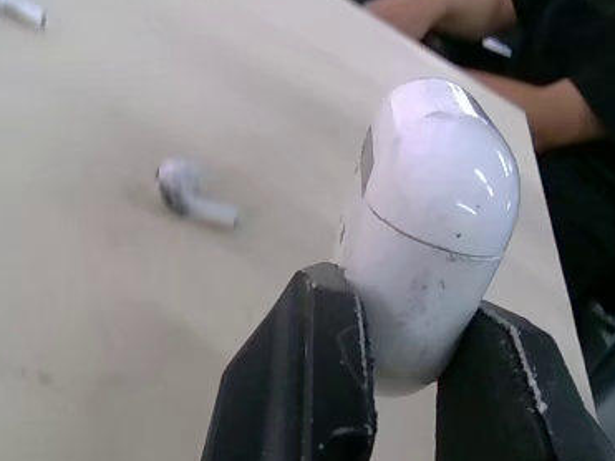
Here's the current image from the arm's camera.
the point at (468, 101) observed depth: 9 cm
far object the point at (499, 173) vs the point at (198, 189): the point at (198, 189)
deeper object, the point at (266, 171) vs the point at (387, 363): the point at (266, 171)
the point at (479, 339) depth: 8 cm
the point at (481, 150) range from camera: 8 cm
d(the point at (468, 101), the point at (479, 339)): 3 cm
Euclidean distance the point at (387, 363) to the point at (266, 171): 19 cm
